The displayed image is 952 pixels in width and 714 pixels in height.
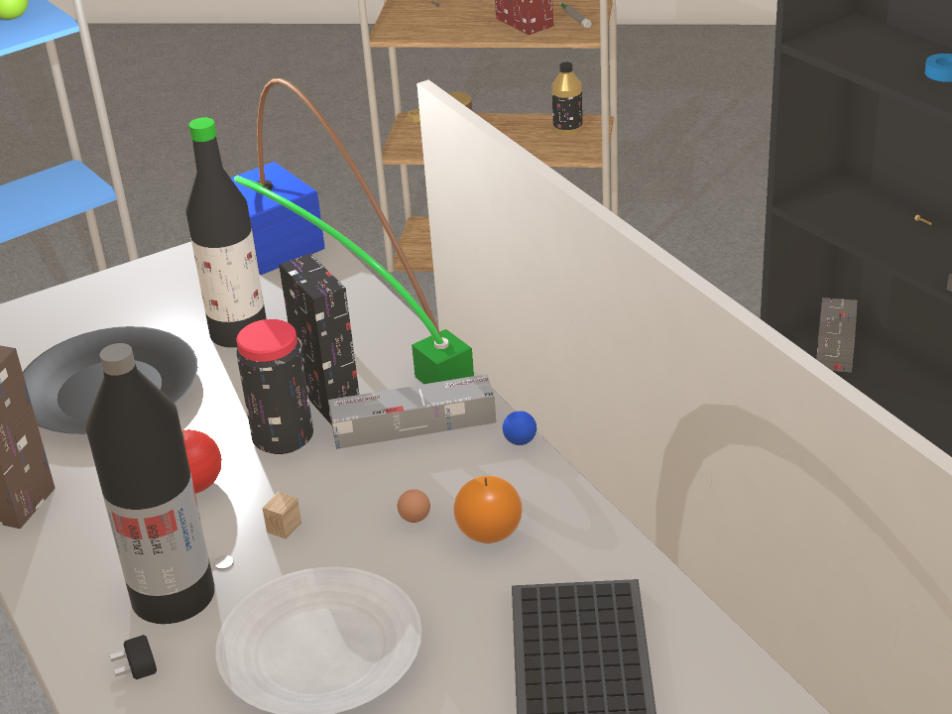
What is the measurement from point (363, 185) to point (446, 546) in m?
0.475

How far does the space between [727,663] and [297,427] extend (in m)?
0.577

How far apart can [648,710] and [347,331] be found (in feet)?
1.933

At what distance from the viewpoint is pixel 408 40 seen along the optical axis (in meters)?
3.381

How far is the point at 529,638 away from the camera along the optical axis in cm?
153.7

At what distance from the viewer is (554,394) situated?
2263mm

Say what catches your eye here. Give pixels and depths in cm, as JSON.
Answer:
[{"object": "plug", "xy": [136, 658], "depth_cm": 153.7}]

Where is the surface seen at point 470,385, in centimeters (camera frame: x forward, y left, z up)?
(184.5, 0.6, -3.3)

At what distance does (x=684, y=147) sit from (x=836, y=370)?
4.880 feet

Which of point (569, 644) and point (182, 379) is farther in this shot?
point (182, 379)

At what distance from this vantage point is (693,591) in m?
1.600

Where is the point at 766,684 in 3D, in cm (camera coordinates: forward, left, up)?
(149.2, -27.6, -31.2)

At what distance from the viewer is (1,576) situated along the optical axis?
66.20 inches

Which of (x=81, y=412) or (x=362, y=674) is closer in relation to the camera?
(x=362, y=674)

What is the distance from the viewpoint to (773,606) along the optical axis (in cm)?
191.5

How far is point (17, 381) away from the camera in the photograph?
1.696 m

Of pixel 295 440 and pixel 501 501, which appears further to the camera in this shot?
pixel 295 440

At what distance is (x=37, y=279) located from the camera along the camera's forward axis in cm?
378.9
